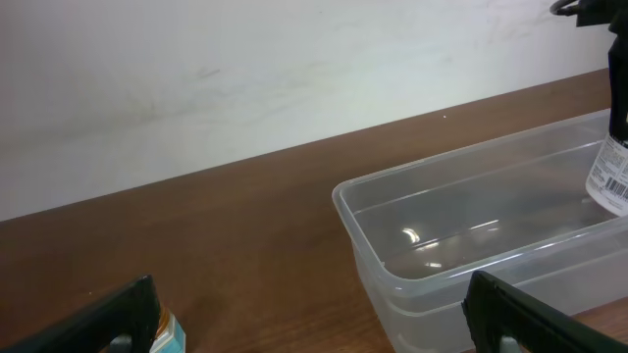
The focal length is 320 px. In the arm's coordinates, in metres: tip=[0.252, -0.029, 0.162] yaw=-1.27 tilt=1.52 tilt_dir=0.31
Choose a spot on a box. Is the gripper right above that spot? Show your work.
Box: at (487, 207)
Going straight down, the gripper lands: below the picture
Gap right in the picture: about 0.161 m
Gap up in the picture: about 0.215 m
Picture right, in the arm's axes = (cos(yaw), sin(yaw)) = (cos(-1.27), sin(-1.27)) = (0.296, -0.955)
Picture up, in the arm's axes = (-sin(yaw), cos(yaw)) = (0.955, 0.296)
Move = gap right * picture right + gap up * picture up = 0.161 * (0.296, -0.955) + 0.215 * (0.955, 0.296) = (0.253, -0.090) m
Goal = tip + move = (0.252, -0.029) + (0.253, -0.090) = (0.505, -0.119) m
Length of the move = sqrt(0.253^2 + (-0.090)^2) = 0.269 m
Lined up (within 0.02 m)? 0.269 >= 0.02, so no
